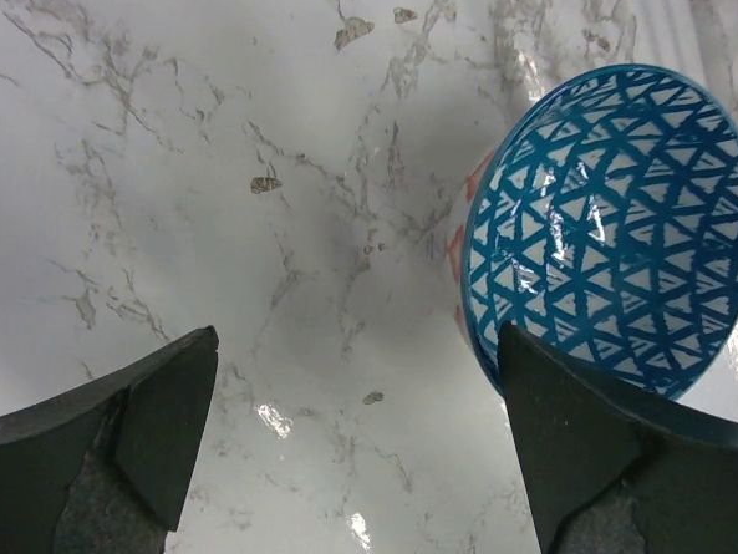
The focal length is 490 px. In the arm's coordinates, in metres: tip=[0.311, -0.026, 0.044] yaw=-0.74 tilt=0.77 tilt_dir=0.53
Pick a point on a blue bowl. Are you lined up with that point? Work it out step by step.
Blue bowl: pixel (610, 230)
Going straight down, the gripper lands at: (329, 310)
Error right in the picture ≈ 0.116 m
Error up in the picture ≈ 0.027 m
Picture right, in the arm's axes = (cos(yaw), sin(yaw)) = (cos(-0.74), sin(-0.74)) = (0.738, -0.674)
Picture up, in the arm's axes = (-sin(yaw), cos(yaw)) = (0.674, 0.738)
Move = error right * picture right + error up * picture up = 0.116 * (0.738, -0.674) + 0.027 * (0.674, 0.738) = (0.104, -0.058) m
New position = tip + move = (0.311, -0.026) + (0.104, -0.058) = (0.415, -0.084) m
Length of the move = sqrt(0.104^2 + (-0.058)^2) = 0.119 m
Lined up (within 0.02 m)? 0.119 >= 0.02, so no
